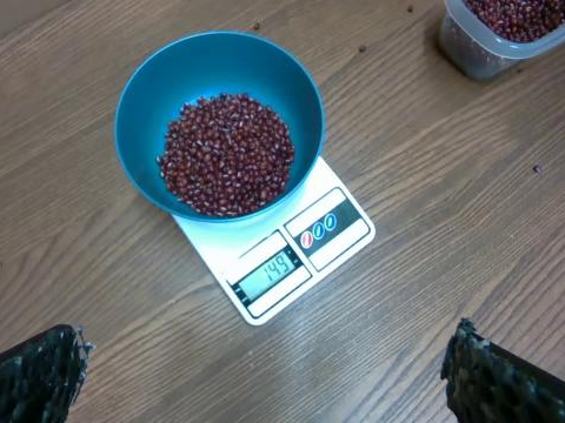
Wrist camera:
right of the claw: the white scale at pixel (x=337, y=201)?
yes
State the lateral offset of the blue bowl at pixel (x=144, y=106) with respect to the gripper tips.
10.7 centimeters to the left
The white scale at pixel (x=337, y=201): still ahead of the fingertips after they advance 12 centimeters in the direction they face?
yes
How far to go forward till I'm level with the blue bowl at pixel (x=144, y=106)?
26.8 centimeters
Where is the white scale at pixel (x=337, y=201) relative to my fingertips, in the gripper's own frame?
6.8 centimeters to the right, 8.2 centimeters down, 26.9 centimeters forward
